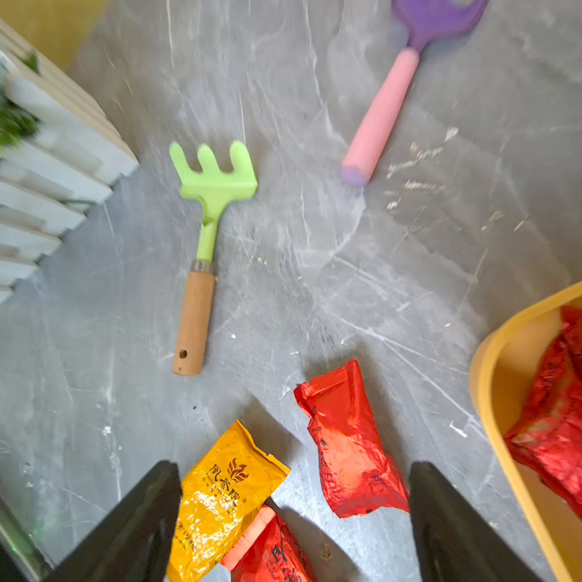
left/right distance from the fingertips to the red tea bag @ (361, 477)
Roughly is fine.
Right by 0.05 meters
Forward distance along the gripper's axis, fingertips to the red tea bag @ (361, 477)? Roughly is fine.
0.08 meters
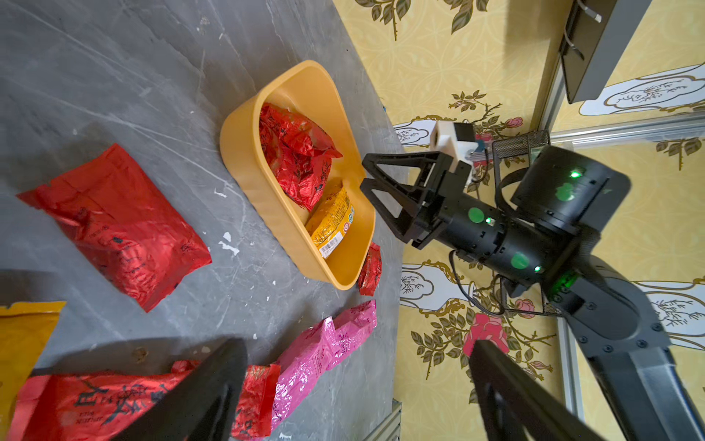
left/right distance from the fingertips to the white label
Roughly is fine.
Left by 0.04 meters
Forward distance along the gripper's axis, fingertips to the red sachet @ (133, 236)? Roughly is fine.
0.07 meters
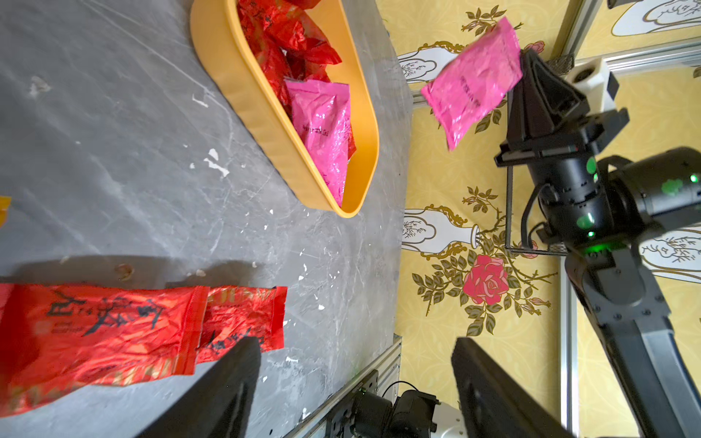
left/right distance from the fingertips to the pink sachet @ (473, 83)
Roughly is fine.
Right by 0.10 meters
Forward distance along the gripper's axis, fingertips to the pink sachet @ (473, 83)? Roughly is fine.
0.17 meters
